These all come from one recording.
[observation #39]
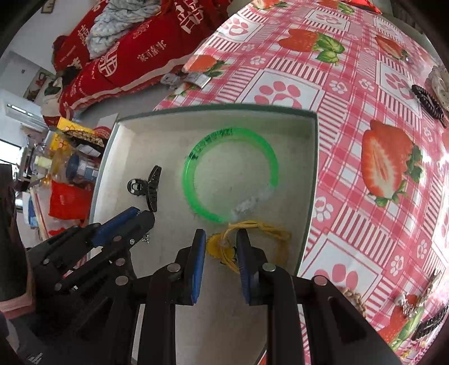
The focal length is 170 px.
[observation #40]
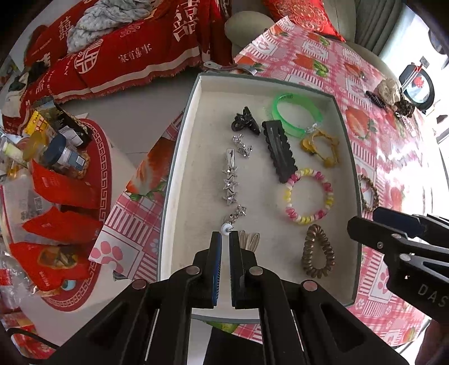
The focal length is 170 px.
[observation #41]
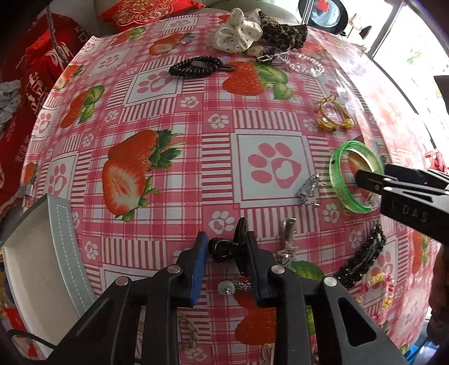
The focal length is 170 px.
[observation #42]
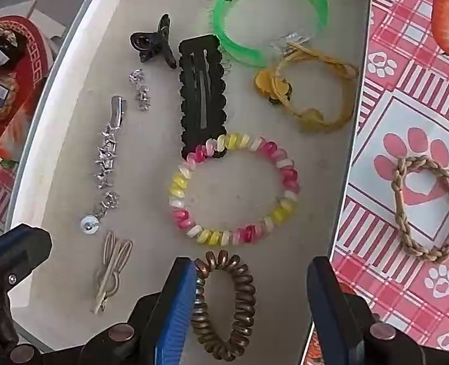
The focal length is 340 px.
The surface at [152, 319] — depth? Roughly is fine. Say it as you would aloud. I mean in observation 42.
Three inches
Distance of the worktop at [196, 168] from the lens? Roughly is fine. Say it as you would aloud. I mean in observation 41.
Six inches
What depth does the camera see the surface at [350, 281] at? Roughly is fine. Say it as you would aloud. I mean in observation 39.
Four inches
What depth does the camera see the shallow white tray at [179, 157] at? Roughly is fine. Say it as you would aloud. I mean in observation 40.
Seven inches
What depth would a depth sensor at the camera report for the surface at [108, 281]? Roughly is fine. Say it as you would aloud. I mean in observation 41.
Four inches
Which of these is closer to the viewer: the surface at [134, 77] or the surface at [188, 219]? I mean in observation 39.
The surface at [188, 219]
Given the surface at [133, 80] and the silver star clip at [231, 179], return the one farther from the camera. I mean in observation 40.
The surface at [133, 80]
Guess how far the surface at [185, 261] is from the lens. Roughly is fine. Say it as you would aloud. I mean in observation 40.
Seven inches
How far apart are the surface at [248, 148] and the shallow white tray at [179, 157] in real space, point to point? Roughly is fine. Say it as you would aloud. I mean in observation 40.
Three inches
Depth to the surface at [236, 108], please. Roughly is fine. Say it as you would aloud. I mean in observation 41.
Six inches
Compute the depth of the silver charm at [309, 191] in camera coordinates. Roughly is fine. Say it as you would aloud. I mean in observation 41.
Five inches
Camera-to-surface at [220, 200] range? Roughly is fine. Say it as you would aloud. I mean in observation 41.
Five inches
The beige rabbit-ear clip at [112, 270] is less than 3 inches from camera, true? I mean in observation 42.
No
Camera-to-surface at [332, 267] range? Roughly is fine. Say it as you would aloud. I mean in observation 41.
Five inches
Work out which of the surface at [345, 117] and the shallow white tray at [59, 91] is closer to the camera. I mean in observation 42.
The surface at [345, 117]
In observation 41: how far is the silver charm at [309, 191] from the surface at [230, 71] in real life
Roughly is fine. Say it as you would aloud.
Seven inches
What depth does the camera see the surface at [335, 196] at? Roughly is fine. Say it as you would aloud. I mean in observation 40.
Seven inches
